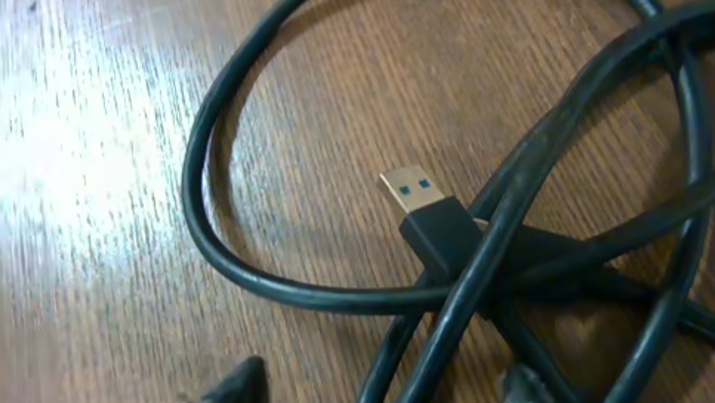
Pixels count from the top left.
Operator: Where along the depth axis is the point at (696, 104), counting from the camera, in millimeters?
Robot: 111 mm
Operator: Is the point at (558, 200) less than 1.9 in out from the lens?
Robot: no
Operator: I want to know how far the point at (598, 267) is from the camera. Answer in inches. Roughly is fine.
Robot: 4 in
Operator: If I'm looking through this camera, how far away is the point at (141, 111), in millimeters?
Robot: 163 mm
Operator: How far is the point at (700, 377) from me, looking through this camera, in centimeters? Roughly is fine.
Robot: 10 cm
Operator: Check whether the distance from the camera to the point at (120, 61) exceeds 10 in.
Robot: no
